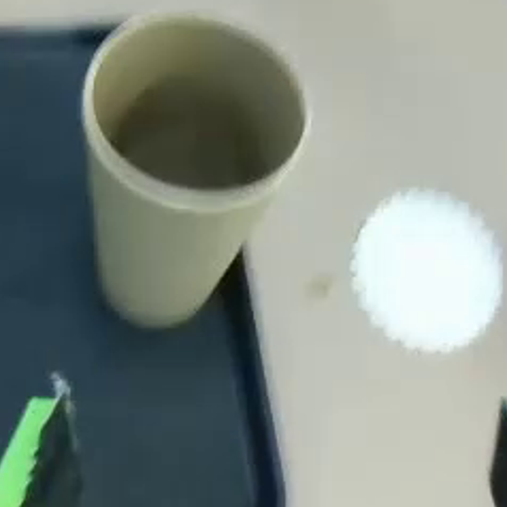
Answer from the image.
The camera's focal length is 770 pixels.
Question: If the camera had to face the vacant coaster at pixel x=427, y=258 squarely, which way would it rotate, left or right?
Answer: right

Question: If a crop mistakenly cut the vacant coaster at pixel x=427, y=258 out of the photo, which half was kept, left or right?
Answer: left

